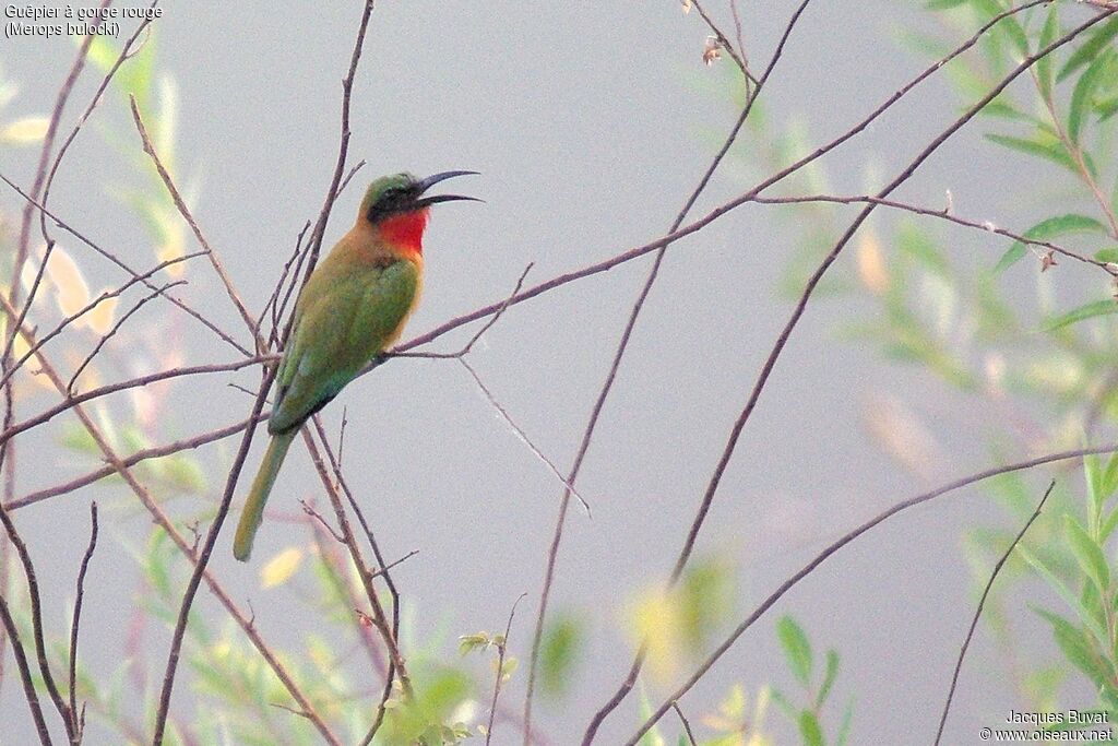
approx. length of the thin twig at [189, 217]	134 mm
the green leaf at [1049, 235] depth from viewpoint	860 mm
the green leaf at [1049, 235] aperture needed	10 mm
